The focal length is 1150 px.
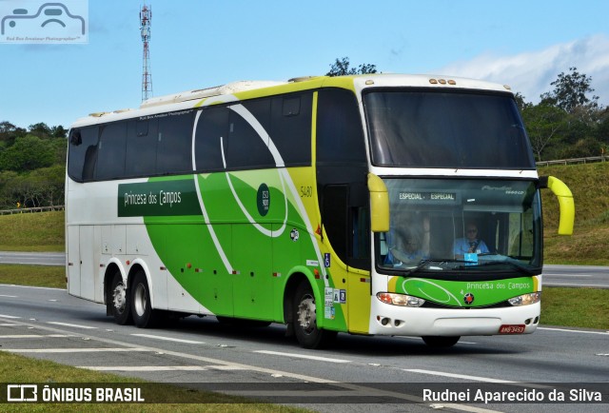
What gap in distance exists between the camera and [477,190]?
16.5m

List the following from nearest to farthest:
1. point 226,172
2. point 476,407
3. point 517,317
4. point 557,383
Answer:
point 476,407
point 557,383
point 517,317
point 226,172

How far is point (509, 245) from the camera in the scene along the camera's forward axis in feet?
54.6

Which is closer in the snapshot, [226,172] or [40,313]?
[226,172]

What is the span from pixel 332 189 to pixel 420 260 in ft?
6.09

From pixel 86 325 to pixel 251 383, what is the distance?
36.7ft

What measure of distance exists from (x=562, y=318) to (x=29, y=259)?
43.4m

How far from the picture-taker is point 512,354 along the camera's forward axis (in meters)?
16.9

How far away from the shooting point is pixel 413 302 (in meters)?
16.1

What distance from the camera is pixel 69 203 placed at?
87.2ft

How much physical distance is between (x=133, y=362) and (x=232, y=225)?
528 centimetres

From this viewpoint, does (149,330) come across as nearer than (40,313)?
Yes

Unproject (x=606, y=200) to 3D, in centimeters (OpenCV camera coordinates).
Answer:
(1904, -39, 7275)

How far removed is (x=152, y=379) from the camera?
1327cm

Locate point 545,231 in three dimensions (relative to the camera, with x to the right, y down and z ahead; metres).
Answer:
(13.61, 1.42, 65.12)

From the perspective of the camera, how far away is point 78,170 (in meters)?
26.1

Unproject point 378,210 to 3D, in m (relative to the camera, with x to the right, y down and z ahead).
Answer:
(0.99, 0.06, 15.52)

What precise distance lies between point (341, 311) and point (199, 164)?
544 cm

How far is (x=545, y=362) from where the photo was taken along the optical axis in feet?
51.0

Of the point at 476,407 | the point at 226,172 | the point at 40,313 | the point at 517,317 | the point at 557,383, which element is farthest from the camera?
the point at 40,313

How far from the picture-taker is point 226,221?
20.2 metres

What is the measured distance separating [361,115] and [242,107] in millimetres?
3949

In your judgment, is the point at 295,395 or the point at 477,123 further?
the point at 477,123
